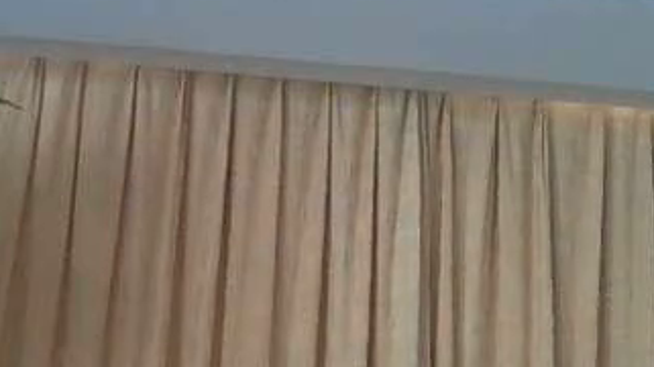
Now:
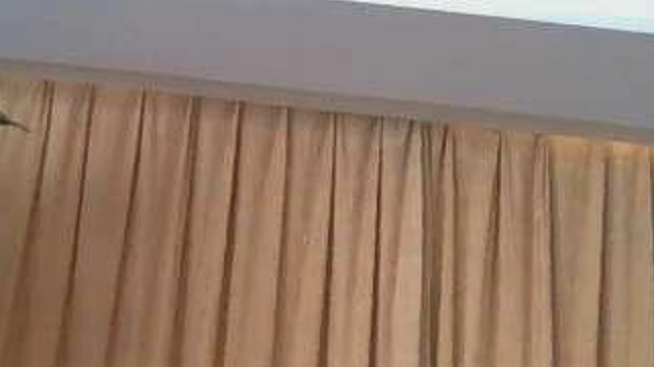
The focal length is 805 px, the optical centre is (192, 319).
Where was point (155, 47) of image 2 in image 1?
[146, 20]
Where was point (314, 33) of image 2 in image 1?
[307, 2]
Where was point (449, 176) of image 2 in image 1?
[446, 145]
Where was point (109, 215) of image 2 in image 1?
[104, 192]
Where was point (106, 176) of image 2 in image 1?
[101, 152]
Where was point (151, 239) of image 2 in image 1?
[147, 215]
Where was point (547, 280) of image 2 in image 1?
[546, 248]
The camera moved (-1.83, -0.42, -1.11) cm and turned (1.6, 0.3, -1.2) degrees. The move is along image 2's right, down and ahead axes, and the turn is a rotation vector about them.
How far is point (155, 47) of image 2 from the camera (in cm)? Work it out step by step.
Match in image 1: (146, 20)
Lens distortion: small
Without the rotation = (146, 20) rotated by (-1.6, -0.3, 1.2) degrees = (148, 44)
Disparity in x = 148 - 155 = -7 px, too small to triangulate
Depth by eye ~ 241.0 cm
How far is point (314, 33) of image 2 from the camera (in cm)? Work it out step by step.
Match in image 1: (307, 2)
Lens distortion: small
Without the rotation = (307, 2) rotated by (-1.6, -0.3, 1.2) degrees = (308, 30)
Disparity in x = 308 - 314 = -6 px, too small to triangulate
Depth by eye ~ 223.7 cm
